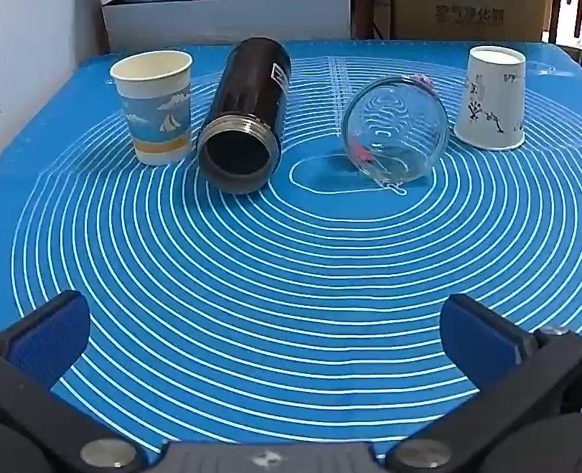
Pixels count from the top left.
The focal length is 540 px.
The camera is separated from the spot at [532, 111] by 51.5cm.
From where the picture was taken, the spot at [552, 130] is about 48.1cm away.
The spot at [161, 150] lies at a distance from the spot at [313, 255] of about 17.6cm.
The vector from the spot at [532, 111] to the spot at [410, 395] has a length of 38.1cm.
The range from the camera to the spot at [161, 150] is 44.5cm.
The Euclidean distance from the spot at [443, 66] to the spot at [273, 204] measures 35.0cm.
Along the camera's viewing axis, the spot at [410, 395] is 26.5cm out.
